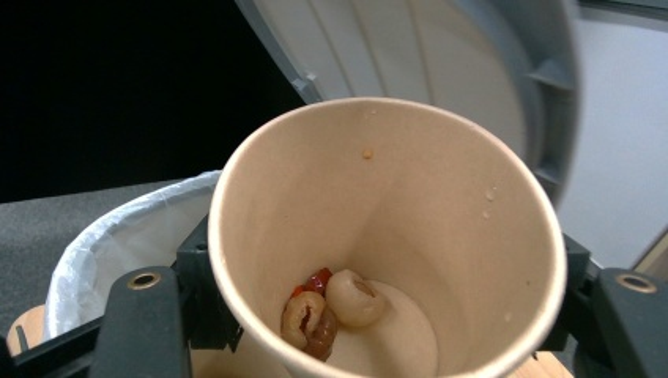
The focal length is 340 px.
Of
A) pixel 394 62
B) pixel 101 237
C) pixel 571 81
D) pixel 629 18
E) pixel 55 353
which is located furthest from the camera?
pixel 629 18

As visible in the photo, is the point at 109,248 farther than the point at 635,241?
No

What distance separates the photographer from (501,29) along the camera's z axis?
0.09 meters

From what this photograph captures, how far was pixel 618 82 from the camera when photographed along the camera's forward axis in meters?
1.19

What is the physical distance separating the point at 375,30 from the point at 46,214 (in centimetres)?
209.1

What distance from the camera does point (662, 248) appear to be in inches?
45.54

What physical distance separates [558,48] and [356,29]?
0.09 meters

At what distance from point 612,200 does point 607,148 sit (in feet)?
0.64

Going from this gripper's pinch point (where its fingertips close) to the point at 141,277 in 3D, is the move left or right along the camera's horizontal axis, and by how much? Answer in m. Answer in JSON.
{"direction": "left", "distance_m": 0.046}

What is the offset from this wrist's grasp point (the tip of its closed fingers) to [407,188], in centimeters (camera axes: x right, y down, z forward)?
(1.6, -0.7, 0.2)

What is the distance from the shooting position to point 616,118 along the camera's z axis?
1.21 metres

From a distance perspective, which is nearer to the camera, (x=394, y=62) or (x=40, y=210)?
(x=394, y=62)

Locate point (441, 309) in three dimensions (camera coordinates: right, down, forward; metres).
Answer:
(0.038, 0.042, 0.119)

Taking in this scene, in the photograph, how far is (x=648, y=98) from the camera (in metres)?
1.12

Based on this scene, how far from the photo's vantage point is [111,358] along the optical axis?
49mm

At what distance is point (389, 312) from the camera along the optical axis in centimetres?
13.4

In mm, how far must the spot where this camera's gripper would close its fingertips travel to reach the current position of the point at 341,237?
30

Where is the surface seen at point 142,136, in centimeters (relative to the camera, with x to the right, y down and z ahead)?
(-26.6, -7.3, 47.6)

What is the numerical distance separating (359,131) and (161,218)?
18.0 cm

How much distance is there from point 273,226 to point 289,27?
0.15 metres

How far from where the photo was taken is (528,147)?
0.09 metres

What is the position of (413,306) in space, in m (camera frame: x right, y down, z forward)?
(0.033, 0.048, 0.139)

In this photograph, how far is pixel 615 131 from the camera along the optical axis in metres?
1.22

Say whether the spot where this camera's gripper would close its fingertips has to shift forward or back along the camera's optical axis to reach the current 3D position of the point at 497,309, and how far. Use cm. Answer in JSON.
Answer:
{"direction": "back", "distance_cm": 3.1}

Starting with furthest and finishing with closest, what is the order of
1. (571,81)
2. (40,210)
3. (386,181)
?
(40,210)
(386,181)
(571,81)

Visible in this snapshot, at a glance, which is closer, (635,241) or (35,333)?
(35,333)

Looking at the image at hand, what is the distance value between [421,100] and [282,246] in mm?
93
